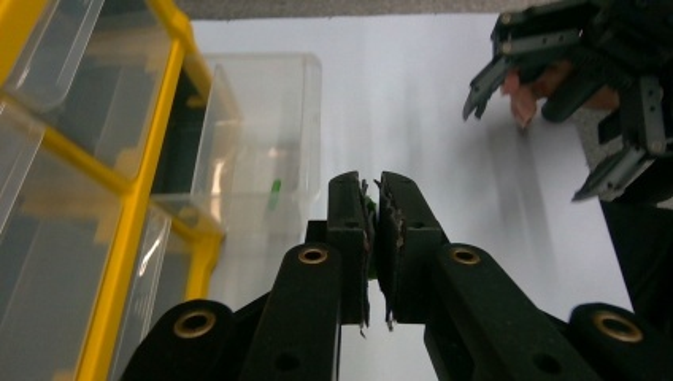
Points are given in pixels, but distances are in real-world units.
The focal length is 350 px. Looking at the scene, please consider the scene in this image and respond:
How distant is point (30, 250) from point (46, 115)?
0.181ft

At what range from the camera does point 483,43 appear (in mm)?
390

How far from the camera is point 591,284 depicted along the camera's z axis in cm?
27.7

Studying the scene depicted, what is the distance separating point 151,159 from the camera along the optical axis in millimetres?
209

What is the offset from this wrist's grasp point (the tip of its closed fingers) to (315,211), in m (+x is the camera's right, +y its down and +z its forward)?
(-0.029, 0.012, 0.199)

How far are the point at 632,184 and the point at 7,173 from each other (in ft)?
2.081

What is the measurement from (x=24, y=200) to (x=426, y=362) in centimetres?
26.1

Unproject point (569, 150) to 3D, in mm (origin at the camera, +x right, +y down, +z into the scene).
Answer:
(223, -39, 329)

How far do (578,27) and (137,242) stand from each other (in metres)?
0.306

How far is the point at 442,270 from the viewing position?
0.070 metres

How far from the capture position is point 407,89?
0.367m

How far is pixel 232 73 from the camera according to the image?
272 millimetres

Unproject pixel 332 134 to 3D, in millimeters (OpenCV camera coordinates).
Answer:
(-4, -57, 349)

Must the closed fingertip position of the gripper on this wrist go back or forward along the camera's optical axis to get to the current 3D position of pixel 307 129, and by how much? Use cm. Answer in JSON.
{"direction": "forward", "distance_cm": 11.7}

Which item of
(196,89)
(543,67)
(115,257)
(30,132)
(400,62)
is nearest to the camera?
(30,132)

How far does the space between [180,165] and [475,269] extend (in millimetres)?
301

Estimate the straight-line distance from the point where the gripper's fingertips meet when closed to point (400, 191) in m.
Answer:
0.020

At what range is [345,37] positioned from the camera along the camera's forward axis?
0.403 meters

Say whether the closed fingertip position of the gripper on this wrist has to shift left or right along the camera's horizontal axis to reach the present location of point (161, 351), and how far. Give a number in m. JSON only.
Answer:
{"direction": "left", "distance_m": 0.036}

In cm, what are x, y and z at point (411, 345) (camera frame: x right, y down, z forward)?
(5.8, 11.9, 26.5)

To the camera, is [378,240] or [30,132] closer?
[378,240]

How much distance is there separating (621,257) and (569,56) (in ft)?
0.759

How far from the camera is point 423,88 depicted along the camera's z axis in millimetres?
368

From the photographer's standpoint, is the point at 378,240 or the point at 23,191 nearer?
the point at 378,240

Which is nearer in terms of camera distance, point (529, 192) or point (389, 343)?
point (389, 343)

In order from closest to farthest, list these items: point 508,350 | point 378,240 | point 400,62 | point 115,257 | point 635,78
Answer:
1. point 508,350
2. point 378,240
3. point 115,257
4. point 635,78
5. point 400,62

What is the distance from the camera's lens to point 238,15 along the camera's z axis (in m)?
1.271
